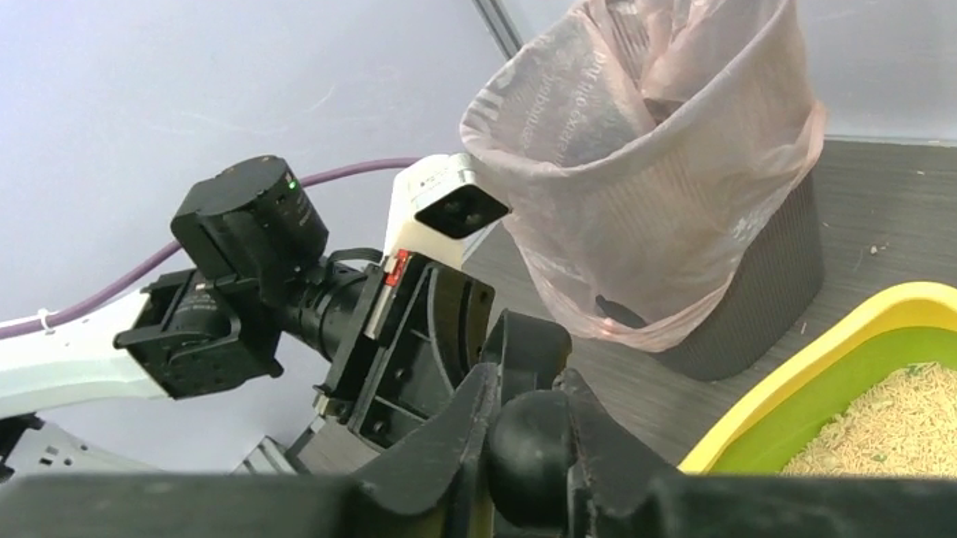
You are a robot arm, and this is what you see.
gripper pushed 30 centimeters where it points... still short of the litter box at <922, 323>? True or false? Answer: False.
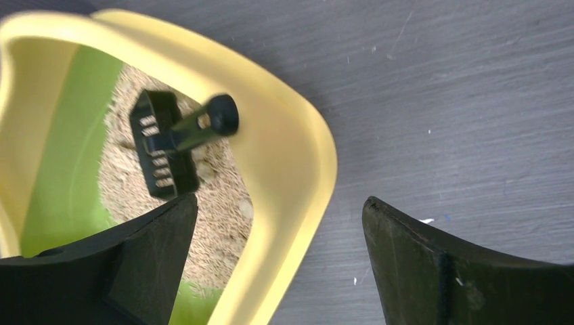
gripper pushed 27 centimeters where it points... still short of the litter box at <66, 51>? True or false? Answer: False.
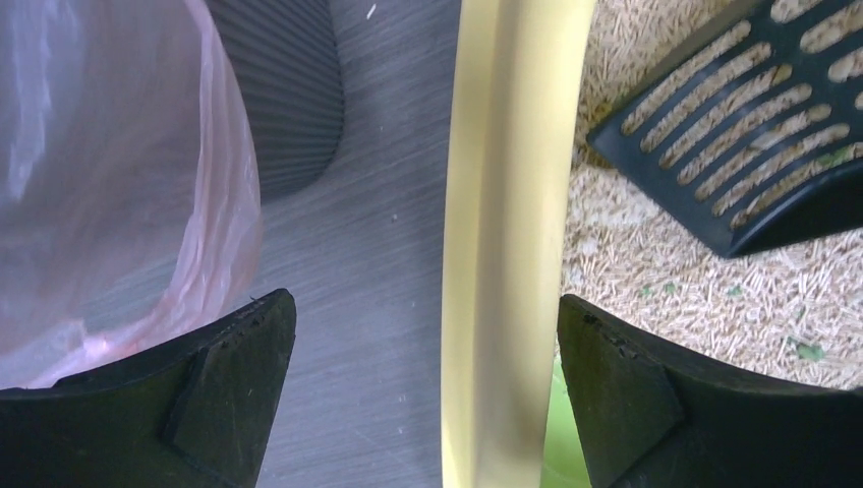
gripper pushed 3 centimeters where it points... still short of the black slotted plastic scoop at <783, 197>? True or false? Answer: True.
